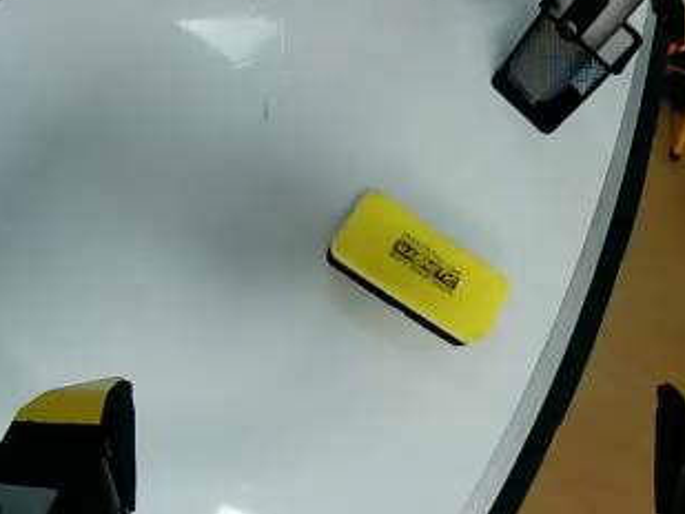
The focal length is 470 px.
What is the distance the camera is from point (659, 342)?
1.211 metres

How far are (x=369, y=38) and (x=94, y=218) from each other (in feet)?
0.849

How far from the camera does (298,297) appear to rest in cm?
28.8

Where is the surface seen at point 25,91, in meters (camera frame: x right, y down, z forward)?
(-0.257, -0.117, 0.293)

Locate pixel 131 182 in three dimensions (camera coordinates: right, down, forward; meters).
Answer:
(-0.143, -0.045, 0.290)

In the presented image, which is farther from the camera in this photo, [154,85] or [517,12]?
[517,12]

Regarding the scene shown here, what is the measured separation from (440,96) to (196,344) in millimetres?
261

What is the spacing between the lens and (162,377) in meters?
0.259

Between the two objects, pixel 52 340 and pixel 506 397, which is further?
pixel 506 397

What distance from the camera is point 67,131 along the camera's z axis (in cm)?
29.1

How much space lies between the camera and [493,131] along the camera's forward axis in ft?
1.155

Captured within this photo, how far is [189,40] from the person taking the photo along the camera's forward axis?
330mm

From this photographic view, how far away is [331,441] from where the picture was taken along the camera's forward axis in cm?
26.5

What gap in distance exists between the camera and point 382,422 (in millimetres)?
274

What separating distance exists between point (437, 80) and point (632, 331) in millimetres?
1225

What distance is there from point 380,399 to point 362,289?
7.1 cm

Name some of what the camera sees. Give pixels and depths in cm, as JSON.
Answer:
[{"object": "holder", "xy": [561, 67], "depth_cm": 30.6}, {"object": "eraser", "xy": [417, 266], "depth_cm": 27.9}]

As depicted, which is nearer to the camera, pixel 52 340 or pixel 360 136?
pixel 52 340
